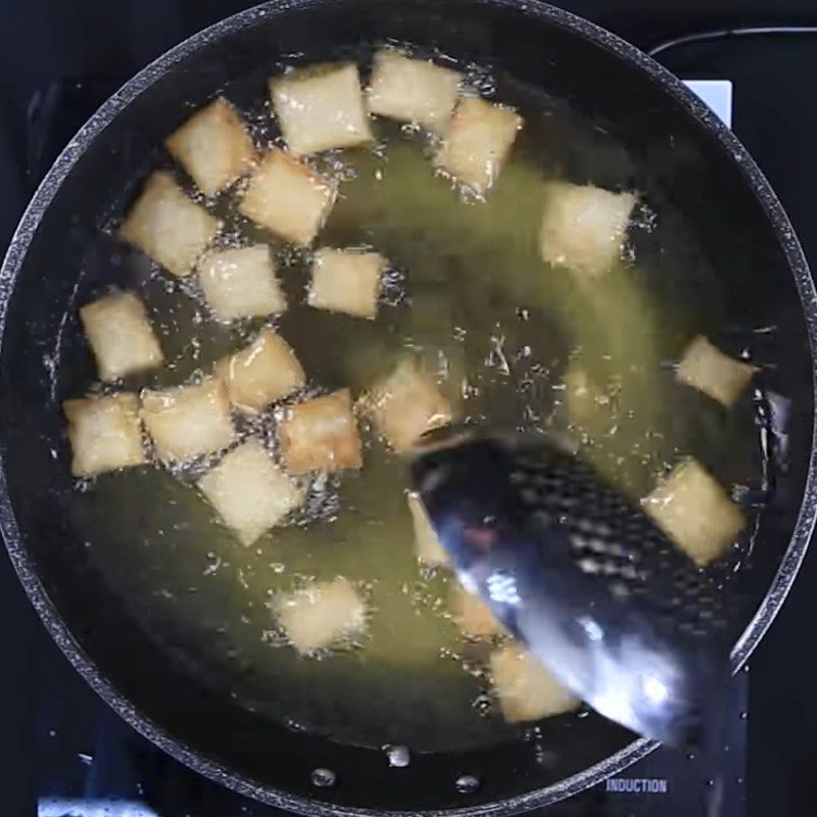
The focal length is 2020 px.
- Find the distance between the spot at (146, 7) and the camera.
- 73.8 centimetres
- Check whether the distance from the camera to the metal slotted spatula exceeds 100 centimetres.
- no
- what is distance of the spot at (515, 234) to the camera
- 73.8 centimetres
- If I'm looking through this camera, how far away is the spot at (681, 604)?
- 66.3 centimetres
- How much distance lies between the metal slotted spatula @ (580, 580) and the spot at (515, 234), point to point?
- 14.9 centimetres
